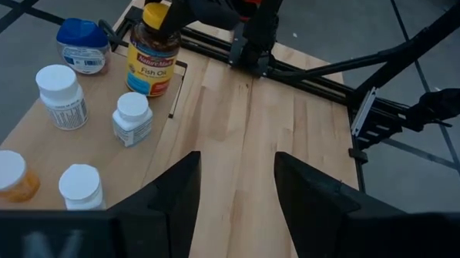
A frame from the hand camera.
Prompt: Someone sees this photo reflected in a mirror. Which half, right or left, should they look at to find the white-capped bottle @ (132, 115)?
A: left
B: right
Response: B

Prompt: Horizontally speaking, is the yellow cap @ (154, 8) between the blue-capped bottle @ (84, 49) and the right edge of the image?
A: no
B: yes
Response: B

Prompt: Rotate the picture 90 degrees anticlockwise: which edge, top or bottom, is the blue-capped bottle @ (84, 49) now closer to?
A: top
B: bottom
Response: B

Prompt: With y pointing up, when moving the mouse from the blue-capped bottle @ (84, 49) to the white-capped bottle @ (132, 115), is the vertical offset positive or negative?
A: negative
B: positive
Response: A

